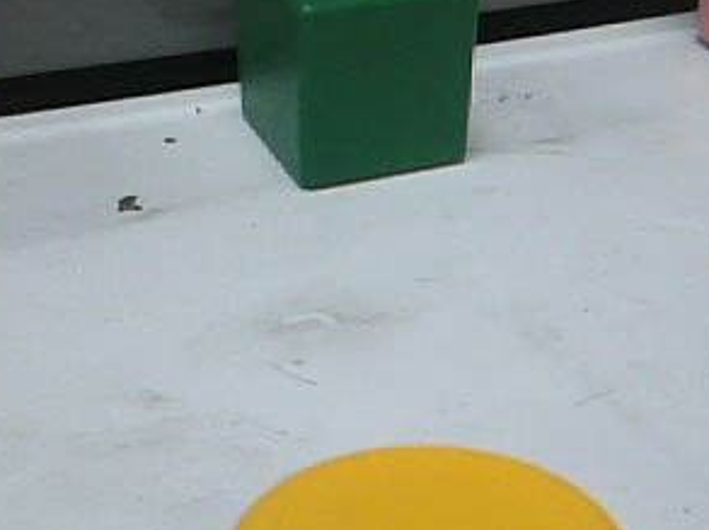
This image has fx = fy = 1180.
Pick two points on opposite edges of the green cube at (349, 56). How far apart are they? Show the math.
Physical size: about 6.4 cm
Opposite edges: (240, 60), (469, 52)
Size in pixels = sqrt((469 - 240)^2 + (60 - 52)^2) = 229 px
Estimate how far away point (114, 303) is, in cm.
26.6
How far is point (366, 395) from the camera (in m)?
0.246
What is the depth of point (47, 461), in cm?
22.4
